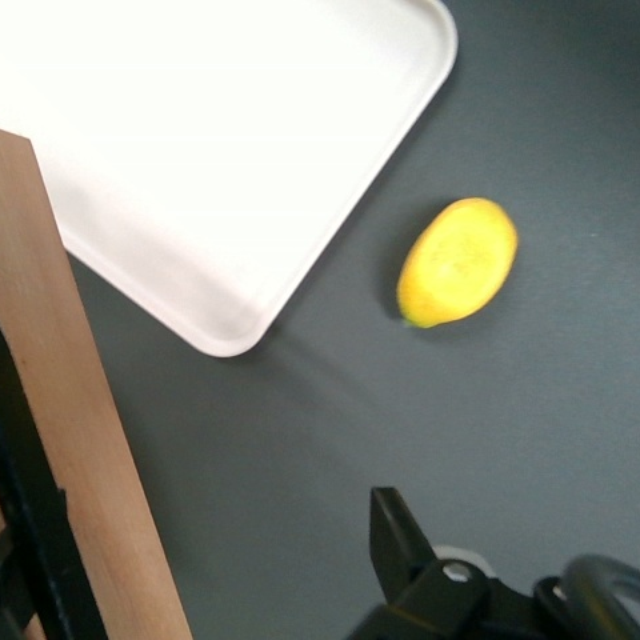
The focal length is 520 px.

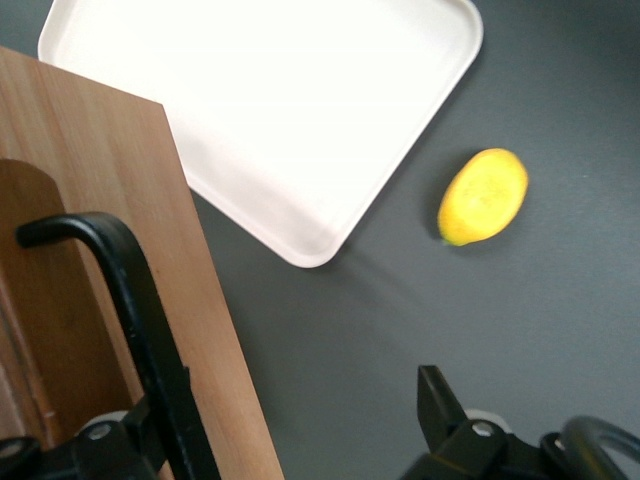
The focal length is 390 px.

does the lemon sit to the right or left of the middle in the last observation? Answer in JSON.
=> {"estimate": "right"}
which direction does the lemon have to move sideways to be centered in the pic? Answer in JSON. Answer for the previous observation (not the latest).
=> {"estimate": "left"}
